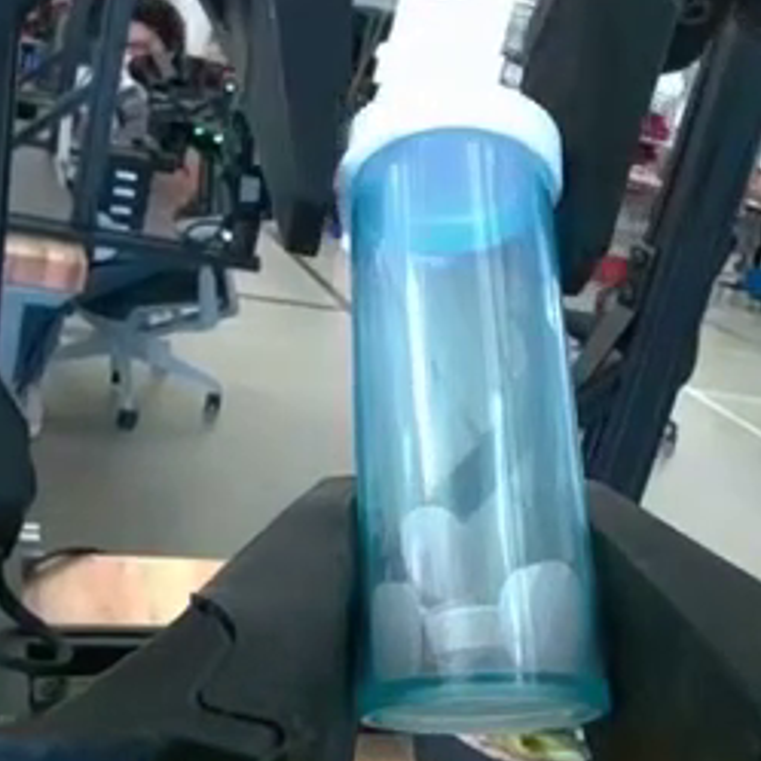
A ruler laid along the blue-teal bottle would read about 3 inches.
